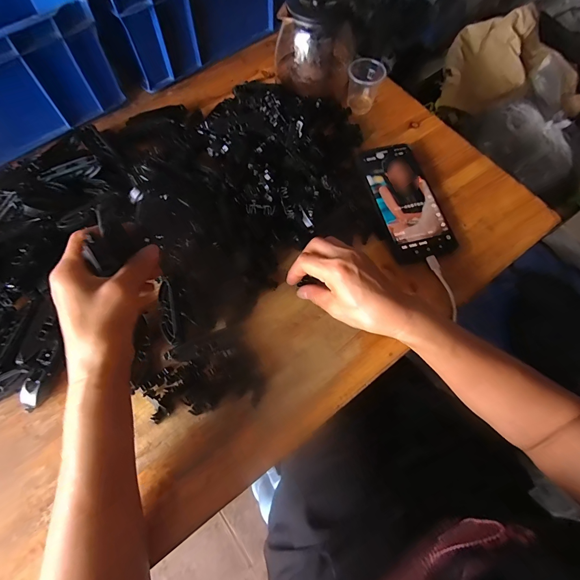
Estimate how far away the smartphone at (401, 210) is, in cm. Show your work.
Opposite edges: (383, 146), (426, 258)
Physical size across the view ~ 14.9 cm
Size in pixels = sqrt((426 - 383)**2 + (258 - 146)**2) = 120 px
Focal length ~ 320 px
Depth = focal length * physical size / size in pixels = 320 * 14.9 / 120 = 39.7 cm
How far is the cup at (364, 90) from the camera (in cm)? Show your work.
Opposite edges: (378, 60), (352, 114)
Physical size across the view ~ 8.4 cm
Size in pixels = sqrt((378 - 352)**2 + (114 - 60)**2) = 60 px
Depth = focal length * physical size / size in pixels = 320 * 8.4 / 60 = 44.8 cm
